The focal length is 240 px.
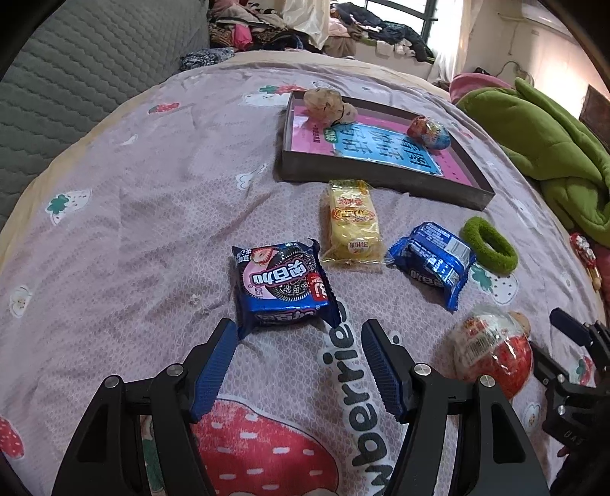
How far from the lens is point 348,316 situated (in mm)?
156

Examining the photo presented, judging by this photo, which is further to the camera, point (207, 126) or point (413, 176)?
point (207, 126)

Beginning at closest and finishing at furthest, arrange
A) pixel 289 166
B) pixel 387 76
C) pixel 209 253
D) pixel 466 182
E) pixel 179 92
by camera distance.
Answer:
pixel 209 253, pixel 289 166, pixel 466 182, pixel 179 92, pixel 387 76

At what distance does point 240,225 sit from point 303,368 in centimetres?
12.3

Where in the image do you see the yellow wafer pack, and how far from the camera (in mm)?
(352, 221), 183 mm

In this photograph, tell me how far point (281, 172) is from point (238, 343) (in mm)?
181

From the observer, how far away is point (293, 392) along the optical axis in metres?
0.123

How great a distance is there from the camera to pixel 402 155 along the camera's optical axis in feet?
0.991

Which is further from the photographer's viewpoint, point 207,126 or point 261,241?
point 207,126

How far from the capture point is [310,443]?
0.104 meters

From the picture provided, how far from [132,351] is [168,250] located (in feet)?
0.277

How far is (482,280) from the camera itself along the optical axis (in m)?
0.175

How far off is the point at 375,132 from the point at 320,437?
39.8 cm

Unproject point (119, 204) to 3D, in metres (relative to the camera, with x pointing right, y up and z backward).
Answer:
(-0.194, 0.061, -0.190)

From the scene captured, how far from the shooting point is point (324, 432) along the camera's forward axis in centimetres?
10.8

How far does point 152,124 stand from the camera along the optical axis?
0.989 feet

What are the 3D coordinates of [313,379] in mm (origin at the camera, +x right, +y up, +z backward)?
(7, -70, -129)

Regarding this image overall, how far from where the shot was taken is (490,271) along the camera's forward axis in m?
0.187

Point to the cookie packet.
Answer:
(284, 284)
